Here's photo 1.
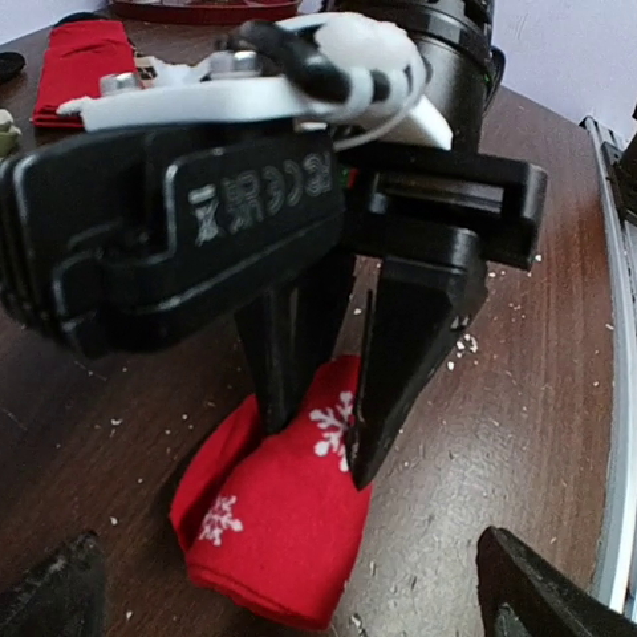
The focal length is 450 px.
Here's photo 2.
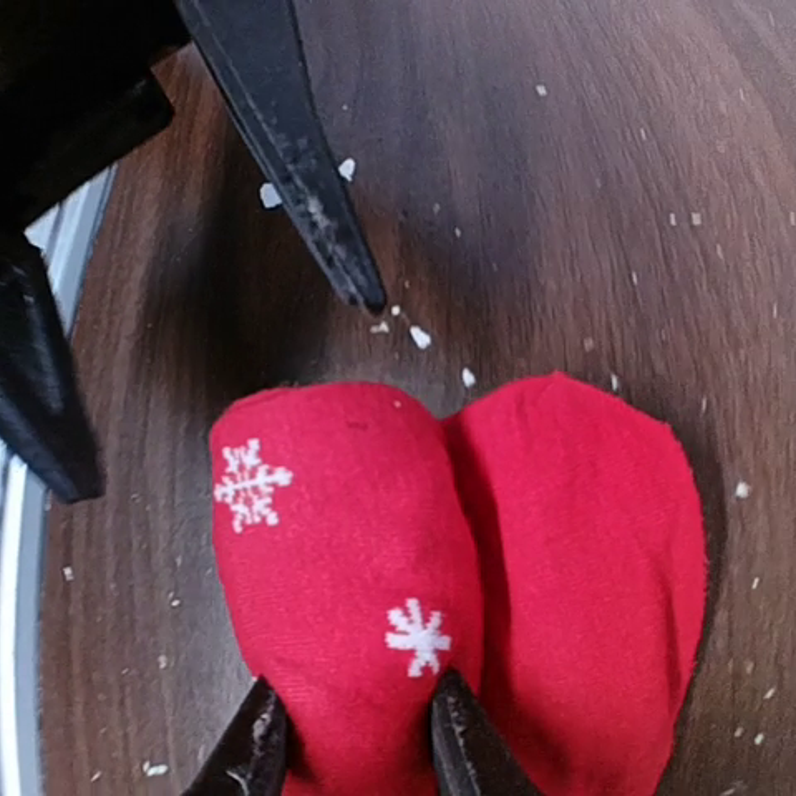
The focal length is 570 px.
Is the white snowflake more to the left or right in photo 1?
Left

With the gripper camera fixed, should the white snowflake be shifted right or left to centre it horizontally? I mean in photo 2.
Right

